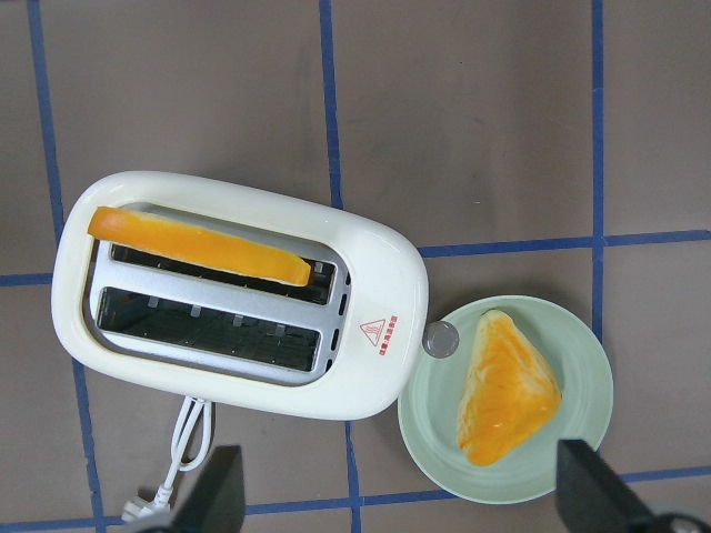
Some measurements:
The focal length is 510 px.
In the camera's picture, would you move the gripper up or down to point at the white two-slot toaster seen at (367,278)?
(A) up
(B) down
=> (A) up
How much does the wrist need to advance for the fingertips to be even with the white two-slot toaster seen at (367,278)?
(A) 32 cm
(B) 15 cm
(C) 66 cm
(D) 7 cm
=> (B) 15 cm
